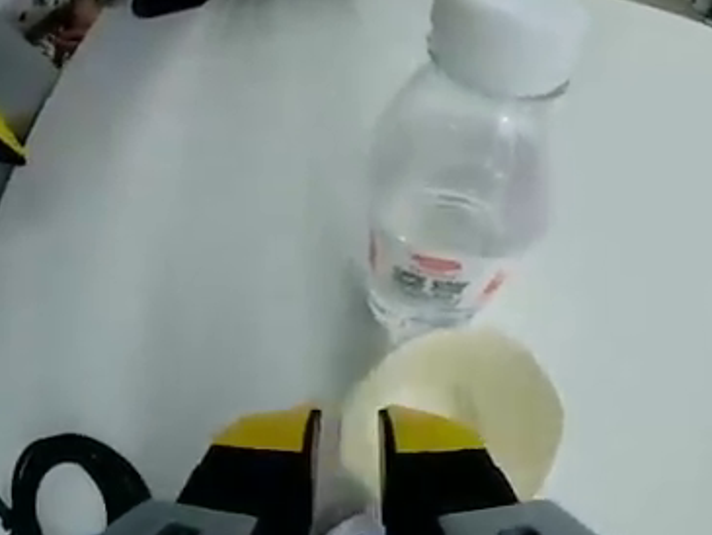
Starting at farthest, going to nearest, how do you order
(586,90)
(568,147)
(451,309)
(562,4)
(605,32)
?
(605,32) > (586,90) > (568,147) > (451,309) > (562,4)

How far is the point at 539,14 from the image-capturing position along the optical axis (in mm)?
59

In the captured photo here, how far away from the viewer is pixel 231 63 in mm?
303

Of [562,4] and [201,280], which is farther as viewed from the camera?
[201,280]

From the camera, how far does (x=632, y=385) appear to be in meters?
0.197

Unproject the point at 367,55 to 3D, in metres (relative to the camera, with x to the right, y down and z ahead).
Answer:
(0.010, -0.171, 0.302)

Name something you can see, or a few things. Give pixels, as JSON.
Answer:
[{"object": "clear water bottle", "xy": [459, 196]}, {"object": "cream paper cup", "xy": [473, 409]}]

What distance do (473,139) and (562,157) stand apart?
21.7 centimetres

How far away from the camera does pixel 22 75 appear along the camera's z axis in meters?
0.272

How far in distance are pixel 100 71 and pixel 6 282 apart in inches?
8.79

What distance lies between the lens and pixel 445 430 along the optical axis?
98 mm

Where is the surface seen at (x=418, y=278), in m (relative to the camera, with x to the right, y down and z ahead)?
(0.020, 0.004, 0.131)

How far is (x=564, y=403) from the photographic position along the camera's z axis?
7.75 inches

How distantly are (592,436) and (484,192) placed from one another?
177mm

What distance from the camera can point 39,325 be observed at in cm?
21.3

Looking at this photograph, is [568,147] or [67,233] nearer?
[67,233]

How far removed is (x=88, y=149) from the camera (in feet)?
0.888

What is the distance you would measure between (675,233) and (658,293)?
5.8 centimetres
